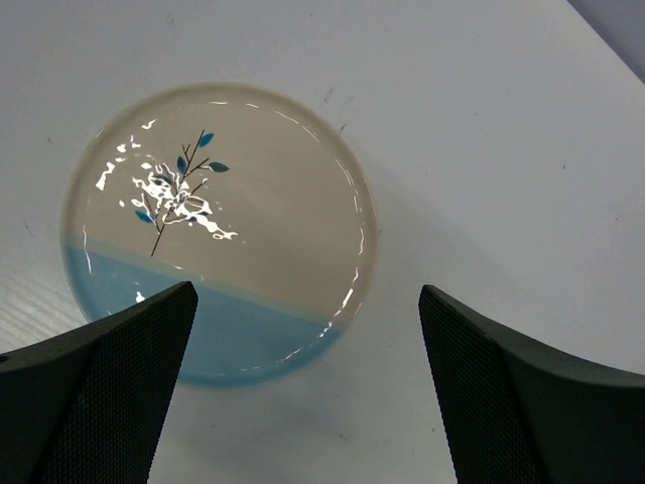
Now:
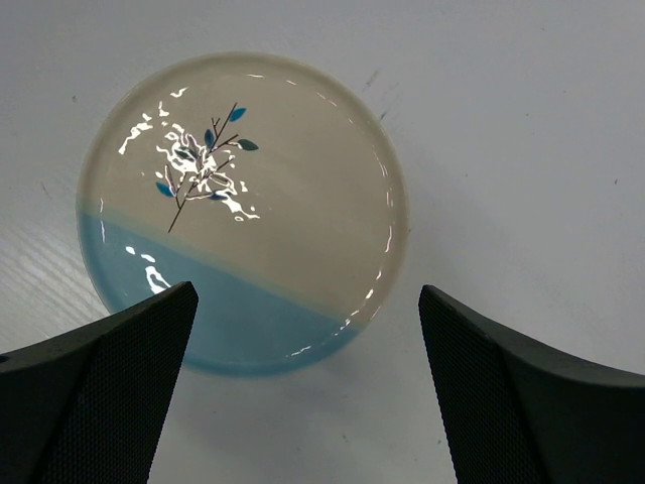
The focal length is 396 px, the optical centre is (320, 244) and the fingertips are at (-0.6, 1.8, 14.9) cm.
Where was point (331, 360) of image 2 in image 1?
[319, 361]
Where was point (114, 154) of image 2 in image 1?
[92, 188]
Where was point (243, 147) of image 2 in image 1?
[214, 170]
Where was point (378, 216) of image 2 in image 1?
[348, 222]
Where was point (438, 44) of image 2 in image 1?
[385, 58]
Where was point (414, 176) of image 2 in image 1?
[378, 182]
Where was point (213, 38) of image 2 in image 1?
[176, 72]
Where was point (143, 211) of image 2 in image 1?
[125, 239]
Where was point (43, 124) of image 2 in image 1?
[21, 166]
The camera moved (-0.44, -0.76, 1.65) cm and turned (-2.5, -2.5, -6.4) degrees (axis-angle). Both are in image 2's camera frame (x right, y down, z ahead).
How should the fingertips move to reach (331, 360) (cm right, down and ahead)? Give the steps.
In image 1: (319, 361)
Lens distortion: small
Without the rotation = (319, 361) rotated by (2.5, 2.5, 6.4) degrees = (324, 343)
Disparity in y = 343 − 360 = -17 px
Pixels from centre = 343 − 244 = 99 px
Depth = (focal length × move down − pixels from centre × move ahead) ÷ disparity = (396 × (-0.76) − 99 × 1.65) ÷ (-17) = (-300.96 − 163.35) ÷ (-17) = -464.31 ÷ (-17) = 27.3 cm
Right of the camera = (x − centre x) × depth ÷ focal length = (331 − 320) × 27.3 ÷ 396 = 0.8 cm
Down from the camera = (y − centre y) × depth ÷ focal length = (360 − 244) × 27.3 ÷ 396 = 8.0 cm
From the fingertips = (right, down, depth) − fingertips = (0.8, 8.0, 27.3) − (-0.6, 1.8, 14.9) = (1.4, 6.2, 12.4) cm
Would the fingertips close on that exact spot? no
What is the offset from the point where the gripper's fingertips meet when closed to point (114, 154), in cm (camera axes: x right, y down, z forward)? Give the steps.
In image 1: (92, 188)
Lens distortion: small
Without the rotation = (92, 188) rotated by (2.5, 2.5, 6.4) degrees = (121, 148)
Disparity in x = 121 − 114 = 7 px, too small to triangulate
Depth by eye ≈ 23.6 cm
Right of the camera ≈ -12.5 cm
Down from the camera ≈ -5.4 cm
From the fingertips = (right, down, depth) − fingertips = (-12.5, -5.4, 23.6) − (-0.6, 1.8, 14.9) = (-11.9, -7.2, 8.7) cm
Would the fingertips close on that exact spot? no
